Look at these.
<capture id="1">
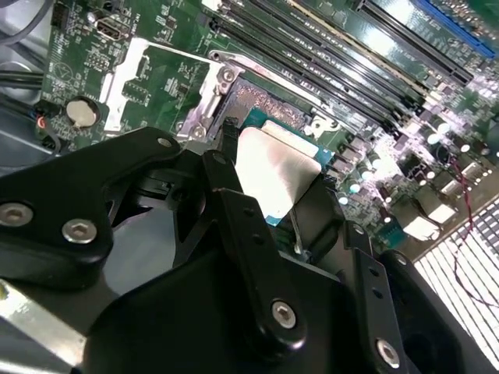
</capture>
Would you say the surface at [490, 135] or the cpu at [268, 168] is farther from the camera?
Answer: surface at [490, 135]
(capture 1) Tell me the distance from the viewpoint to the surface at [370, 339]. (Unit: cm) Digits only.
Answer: 6.7
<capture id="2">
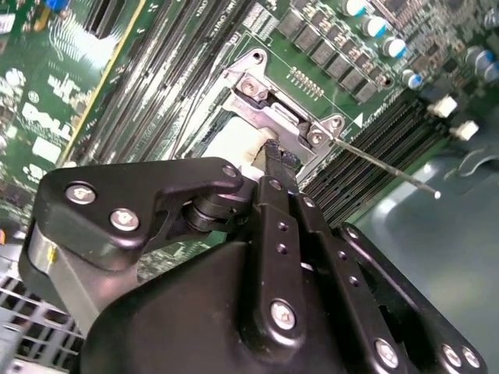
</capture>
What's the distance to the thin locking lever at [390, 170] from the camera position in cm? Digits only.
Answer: 13.2
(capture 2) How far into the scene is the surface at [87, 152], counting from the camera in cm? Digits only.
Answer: 17.4
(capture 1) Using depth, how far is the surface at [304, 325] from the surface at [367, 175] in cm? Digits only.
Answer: 19.6
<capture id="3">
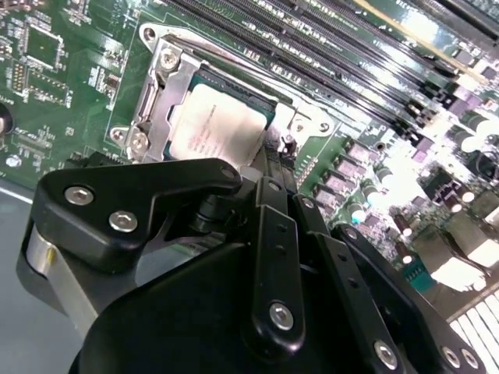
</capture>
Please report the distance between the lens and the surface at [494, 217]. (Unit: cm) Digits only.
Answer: 16.1
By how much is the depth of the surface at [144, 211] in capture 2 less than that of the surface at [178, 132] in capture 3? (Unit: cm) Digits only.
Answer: 8.0
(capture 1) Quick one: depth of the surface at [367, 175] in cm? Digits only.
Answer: 23.7
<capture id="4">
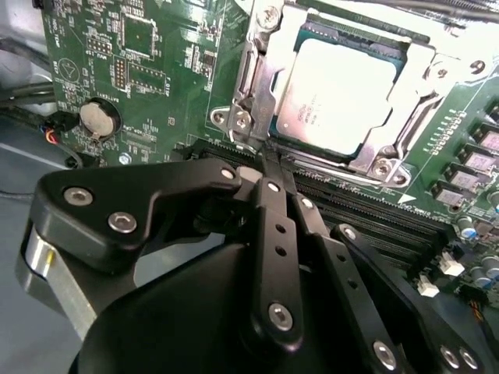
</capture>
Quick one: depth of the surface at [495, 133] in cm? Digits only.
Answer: 12.2
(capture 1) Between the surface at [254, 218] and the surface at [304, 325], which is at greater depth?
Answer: surface at [254, 218]
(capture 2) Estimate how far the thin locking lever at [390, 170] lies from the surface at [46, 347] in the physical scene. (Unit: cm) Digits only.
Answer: 26.6
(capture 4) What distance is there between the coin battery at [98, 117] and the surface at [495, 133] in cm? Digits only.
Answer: 18.6
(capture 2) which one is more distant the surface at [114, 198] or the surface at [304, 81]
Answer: surface at [304, 81]
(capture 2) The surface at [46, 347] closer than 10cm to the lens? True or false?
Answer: false
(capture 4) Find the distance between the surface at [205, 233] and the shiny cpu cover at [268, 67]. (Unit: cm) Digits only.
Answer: 7.3
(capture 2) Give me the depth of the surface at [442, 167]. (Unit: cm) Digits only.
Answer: 18.3
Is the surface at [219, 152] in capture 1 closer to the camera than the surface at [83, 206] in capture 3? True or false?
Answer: false
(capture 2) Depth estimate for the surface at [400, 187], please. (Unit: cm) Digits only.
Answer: 19.6
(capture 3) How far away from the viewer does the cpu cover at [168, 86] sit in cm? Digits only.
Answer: 14.5
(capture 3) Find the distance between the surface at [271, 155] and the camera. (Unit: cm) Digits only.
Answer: 15.4
